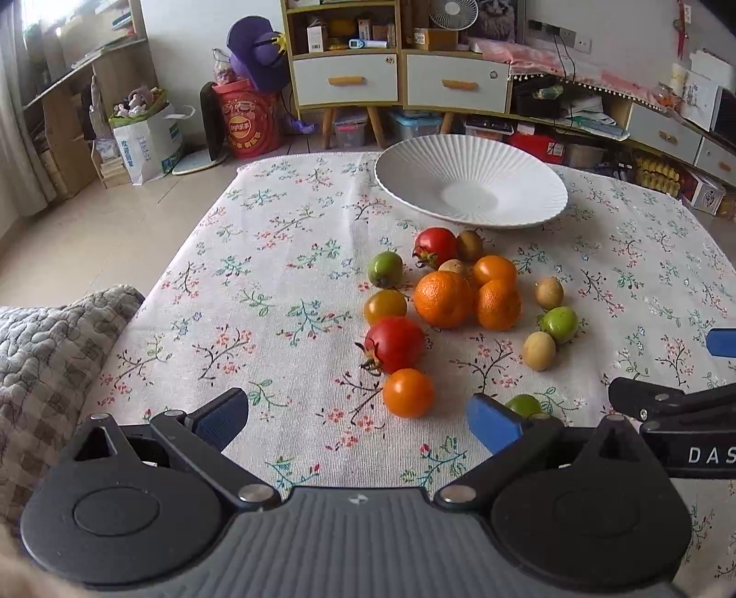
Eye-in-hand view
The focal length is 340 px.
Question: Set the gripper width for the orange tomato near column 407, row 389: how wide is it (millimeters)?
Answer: about 30mm

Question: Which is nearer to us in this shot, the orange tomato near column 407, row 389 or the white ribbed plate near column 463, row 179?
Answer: the orange tomato

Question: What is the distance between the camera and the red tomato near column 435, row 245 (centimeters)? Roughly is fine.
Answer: about 28cm

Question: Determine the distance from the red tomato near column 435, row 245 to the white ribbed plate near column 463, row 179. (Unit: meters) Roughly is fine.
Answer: about 0.16m

